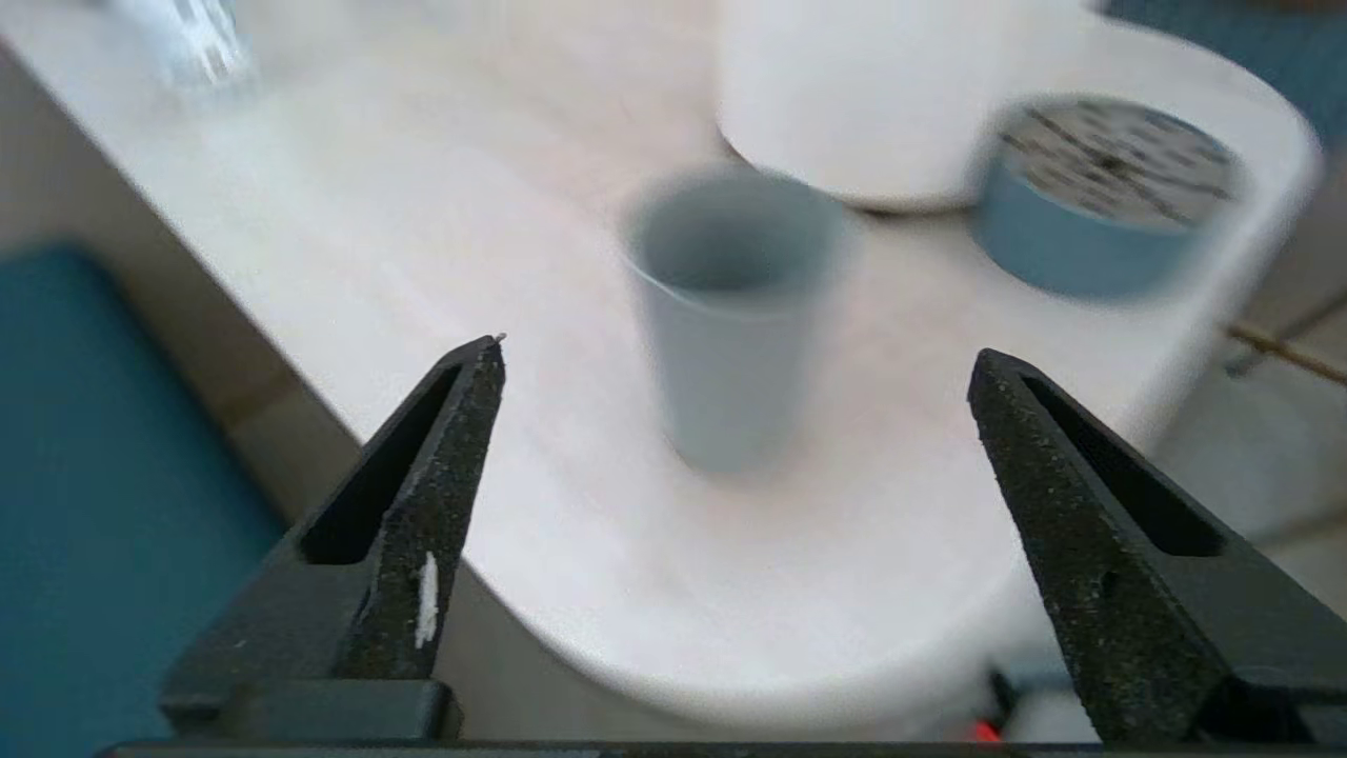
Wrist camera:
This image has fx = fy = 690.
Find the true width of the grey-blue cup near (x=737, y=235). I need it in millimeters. 62 mm.
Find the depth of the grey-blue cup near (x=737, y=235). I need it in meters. 0.274 m.
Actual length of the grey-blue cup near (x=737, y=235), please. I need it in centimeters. 12.4 cm.
